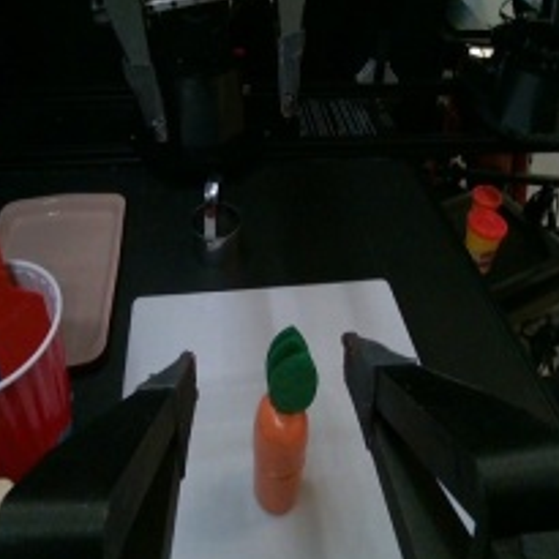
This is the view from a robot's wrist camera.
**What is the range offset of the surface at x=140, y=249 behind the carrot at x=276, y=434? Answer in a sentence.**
Taking the carrot at x=276, y=434 as the reference, the surface at x=140, y=249 is farther away by 8.4 inches.

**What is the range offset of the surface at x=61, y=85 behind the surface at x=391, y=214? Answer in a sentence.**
Taking the surface at x=391, y=214 as the reference, the surface at x=61, y=85 is farther away by 5.0 inches.

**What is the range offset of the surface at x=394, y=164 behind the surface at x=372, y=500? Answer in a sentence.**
Taking the surface at x=372, y=500 as the reference, the surface at x=394, y=164 is farther away by 11.9 inches.

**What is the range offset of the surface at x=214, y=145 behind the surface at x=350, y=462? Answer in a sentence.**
Taking the surface at x=350, y=462 as the reference, the surface at x=214, y=145 is farther away by 9.3 inches.

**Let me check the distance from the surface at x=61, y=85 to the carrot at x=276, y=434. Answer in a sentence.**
The carrot at x=276, y=434 lies at a distance from the surface at x=61, y=85 of about 24.7 inches.

